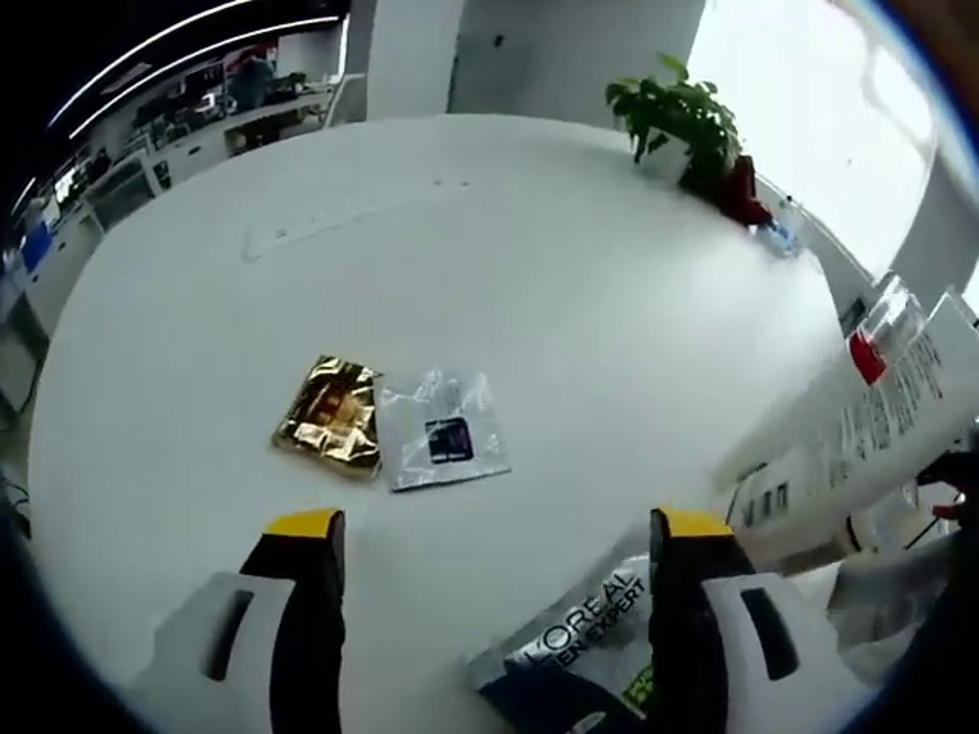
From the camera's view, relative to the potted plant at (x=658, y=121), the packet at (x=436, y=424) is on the left.
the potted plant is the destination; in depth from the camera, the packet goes farther
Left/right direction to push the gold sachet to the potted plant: right.
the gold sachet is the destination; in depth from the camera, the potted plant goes closer
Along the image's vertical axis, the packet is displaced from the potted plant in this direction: down.
